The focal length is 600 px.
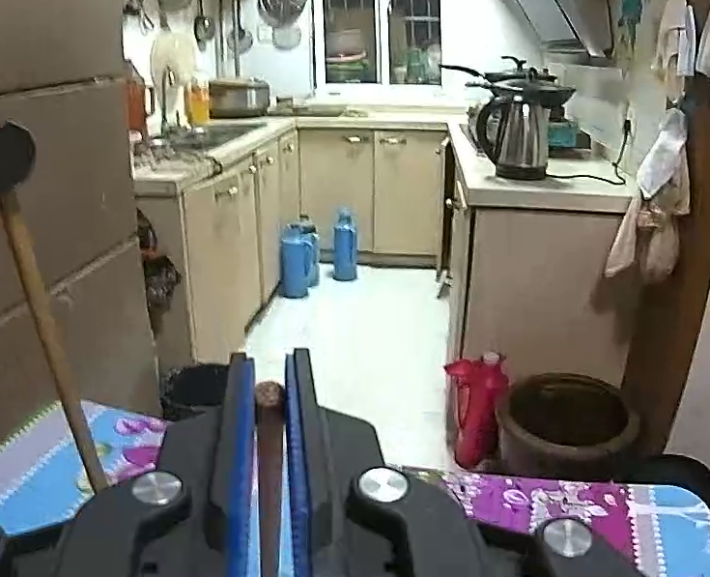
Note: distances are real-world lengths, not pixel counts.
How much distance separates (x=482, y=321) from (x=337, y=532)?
5.279ft

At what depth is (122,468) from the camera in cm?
57.9

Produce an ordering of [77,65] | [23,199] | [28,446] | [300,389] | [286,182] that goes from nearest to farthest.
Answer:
[300,389]
[28,446]
[23,199]
[77,65]
[286,182]

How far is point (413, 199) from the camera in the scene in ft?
9.826

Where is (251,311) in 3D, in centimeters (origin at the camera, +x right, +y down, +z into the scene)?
(-42.5, 9.8, 242.7)

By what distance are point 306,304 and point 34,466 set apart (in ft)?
7.308

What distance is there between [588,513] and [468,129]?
7.083ft

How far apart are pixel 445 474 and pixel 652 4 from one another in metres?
1.503

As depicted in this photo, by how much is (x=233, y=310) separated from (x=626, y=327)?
4.480ft

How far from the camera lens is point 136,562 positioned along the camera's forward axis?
66mm

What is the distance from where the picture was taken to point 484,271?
5.189ft

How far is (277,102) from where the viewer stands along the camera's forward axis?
3236mm

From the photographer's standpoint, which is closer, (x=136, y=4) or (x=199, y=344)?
(x=199, y=344)

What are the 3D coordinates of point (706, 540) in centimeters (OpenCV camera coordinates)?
(35.7, 25.5, 47.6)

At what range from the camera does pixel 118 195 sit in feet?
3.770

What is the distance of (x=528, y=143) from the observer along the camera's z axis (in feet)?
5.135

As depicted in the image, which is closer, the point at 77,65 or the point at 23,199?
the point at 23,199

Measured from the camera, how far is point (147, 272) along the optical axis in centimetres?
166.7

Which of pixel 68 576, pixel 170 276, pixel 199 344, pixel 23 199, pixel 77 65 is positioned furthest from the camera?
pixel 199 344

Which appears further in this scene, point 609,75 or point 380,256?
point 380,256

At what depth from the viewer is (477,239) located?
60.84 inches

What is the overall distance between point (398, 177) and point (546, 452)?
1.914 m

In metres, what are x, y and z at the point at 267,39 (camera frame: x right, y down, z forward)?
(-0.483, -1.430, 3.171)
